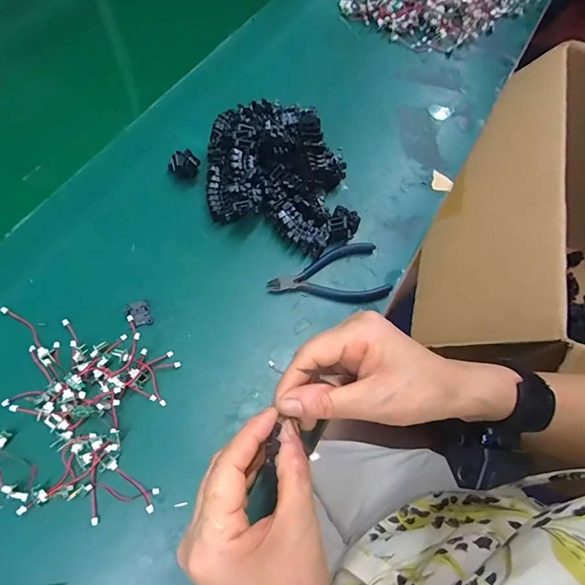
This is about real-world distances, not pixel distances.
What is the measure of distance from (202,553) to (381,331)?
15.5cm

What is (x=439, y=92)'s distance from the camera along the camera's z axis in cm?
53.7

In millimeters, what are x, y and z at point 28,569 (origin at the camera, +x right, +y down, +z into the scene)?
(-184, 194, 243)

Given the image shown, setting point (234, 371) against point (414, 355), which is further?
point (234, 371)

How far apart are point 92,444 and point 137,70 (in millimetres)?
1262

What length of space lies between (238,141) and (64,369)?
10.45 inches

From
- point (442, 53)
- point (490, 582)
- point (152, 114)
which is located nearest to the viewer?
point (490, 582)

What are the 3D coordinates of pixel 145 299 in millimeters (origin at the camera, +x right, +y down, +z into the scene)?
(-136, 8, 340)

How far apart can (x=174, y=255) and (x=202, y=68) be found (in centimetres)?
29.2

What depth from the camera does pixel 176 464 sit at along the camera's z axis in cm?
28.6

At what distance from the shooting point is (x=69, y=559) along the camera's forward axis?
0.25m

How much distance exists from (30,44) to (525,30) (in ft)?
3.77

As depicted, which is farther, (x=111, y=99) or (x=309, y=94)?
(x=111, y=99)

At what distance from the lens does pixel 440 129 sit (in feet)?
1.63

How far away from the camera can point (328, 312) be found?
0.36m

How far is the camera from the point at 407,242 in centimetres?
40.8

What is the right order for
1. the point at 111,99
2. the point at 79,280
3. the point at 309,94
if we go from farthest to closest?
1. the point at 111,99
2. the point at 309,94
3. the point at 79,280

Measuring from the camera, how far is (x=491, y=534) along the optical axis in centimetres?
30.1

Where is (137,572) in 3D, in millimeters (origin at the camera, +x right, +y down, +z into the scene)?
(-111, 202, 252)

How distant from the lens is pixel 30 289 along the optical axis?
0.33 meters

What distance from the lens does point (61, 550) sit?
0.25 metres

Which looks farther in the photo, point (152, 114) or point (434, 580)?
point (152, 114)
